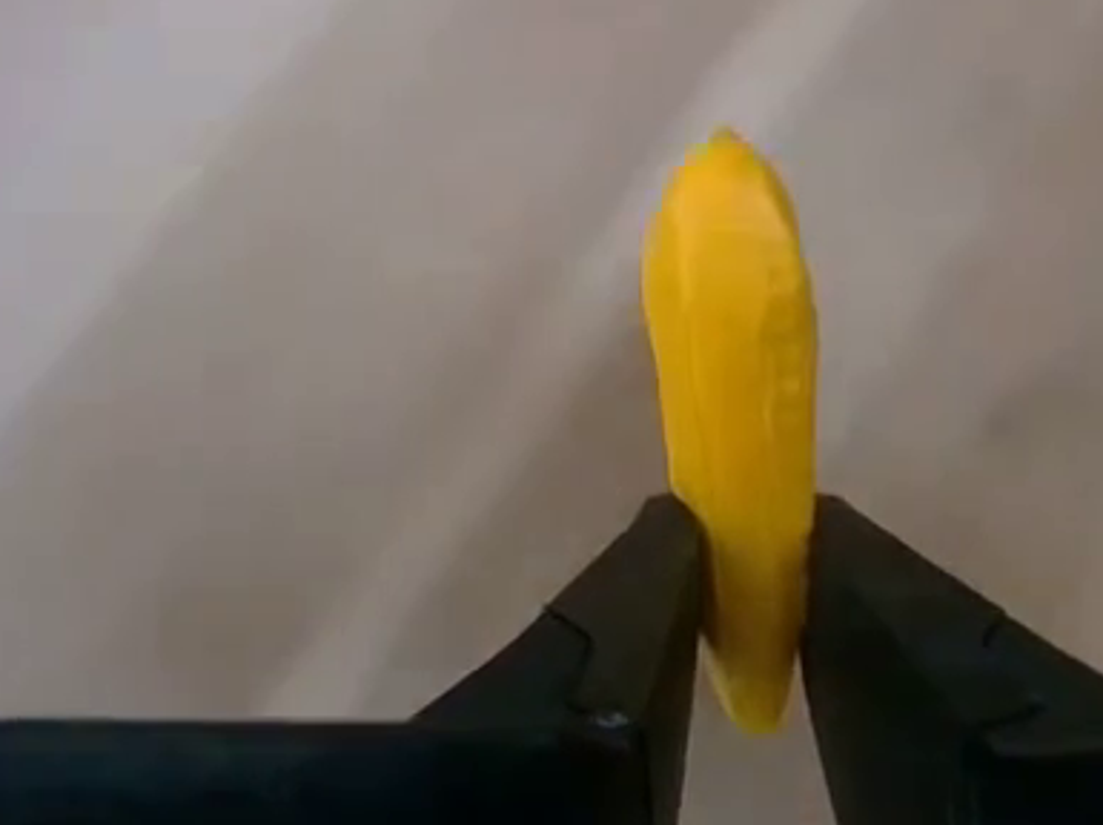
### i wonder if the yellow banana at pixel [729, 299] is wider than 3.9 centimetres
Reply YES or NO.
NO

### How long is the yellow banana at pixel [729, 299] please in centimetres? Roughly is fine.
about 6 centimetres

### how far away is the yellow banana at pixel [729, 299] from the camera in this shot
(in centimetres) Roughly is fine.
about 9 centimetres

